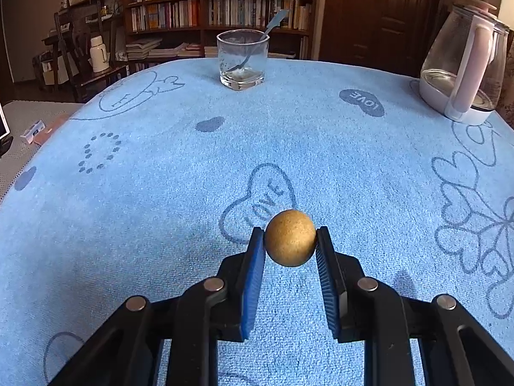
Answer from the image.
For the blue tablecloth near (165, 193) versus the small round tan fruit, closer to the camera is the small round tan fruit.
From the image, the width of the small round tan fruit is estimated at 1 in.
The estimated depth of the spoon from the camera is 12 in.
